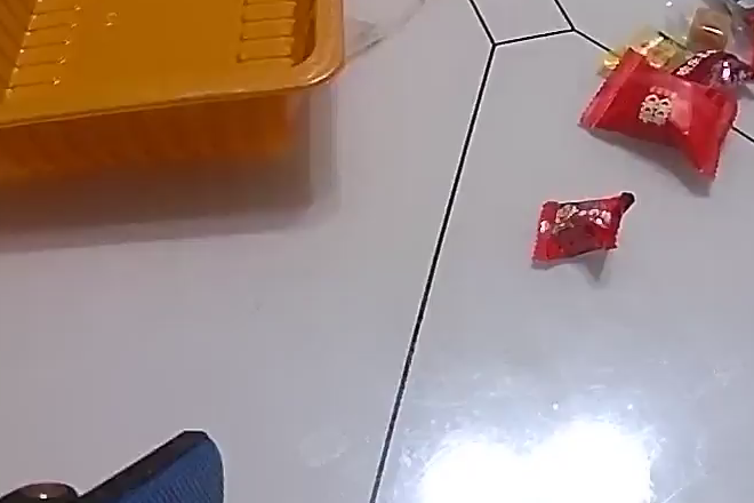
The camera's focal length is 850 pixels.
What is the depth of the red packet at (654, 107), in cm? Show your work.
Actual size ≈ 6.3 cm
Opposite edges: (601, 85), (724, 137)
Size in the image = √((724 − 601)² + (137 − 85)²) = 134 px
Depth = focal length × actual size / size in the image = 850 × 6.3 / 134 = 40.0 cm
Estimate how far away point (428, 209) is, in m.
0.372
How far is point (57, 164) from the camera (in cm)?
36.0
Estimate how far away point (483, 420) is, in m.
0.318
